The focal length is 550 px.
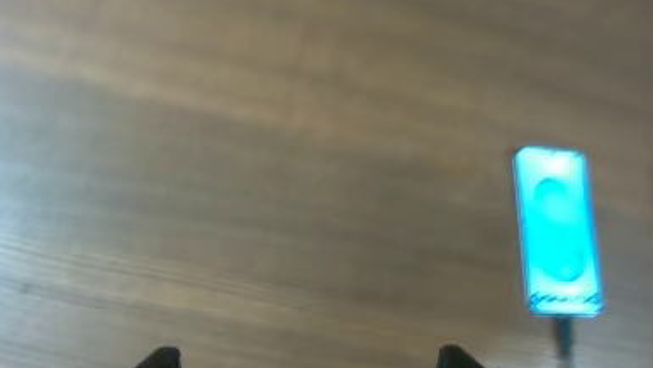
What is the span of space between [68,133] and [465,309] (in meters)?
0.33

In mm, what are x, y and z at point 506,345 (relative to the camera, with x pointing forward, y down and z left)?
(444, 129, -144)

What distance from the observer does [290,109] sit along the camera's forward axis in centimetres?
44.6

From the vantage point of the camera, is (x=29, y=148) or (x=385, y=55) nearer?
(x=29, y=148)

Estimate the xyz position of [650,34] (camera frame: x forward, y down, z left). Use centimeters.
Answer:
(59.0, -16.0, -34.6)

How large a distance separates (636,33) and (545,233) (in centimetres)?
26.7

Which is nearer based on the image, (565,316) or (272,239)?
(272,239)

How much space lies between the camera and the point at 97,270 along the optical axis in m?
0.37

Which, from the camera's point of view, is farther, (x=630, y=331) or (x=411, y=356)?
(x=630, y=331)

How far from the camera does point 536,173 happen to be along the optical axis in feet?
1.61

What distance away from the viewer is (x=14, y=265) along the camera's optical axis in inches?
14.07

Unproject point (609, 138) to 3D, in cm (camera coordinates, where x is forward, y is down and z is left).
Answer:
(53.3, -4.4, -27.3)

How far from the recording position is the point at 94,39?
0.41 metres

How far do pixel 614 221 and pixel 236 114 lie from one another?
356mm

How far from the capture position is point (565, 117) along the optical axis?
0.53 metres

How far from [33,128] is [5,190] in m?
0.05

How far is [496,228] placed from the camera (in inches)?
18.50

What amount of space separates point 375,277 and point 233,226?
11.6cm

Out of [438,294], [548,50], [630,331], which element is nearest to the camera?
[438,294]

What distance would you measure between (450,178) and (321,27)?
170mm

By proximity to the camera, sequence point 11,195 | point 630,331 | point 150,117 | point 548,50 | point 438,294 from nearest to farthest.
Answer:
point 11,195 → point 150,117 → point 438,294 → point 630,331 → point 548,50

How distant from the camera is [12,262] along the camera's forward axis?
0.36 meters

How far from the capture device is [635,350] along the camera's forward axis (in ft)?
1.57
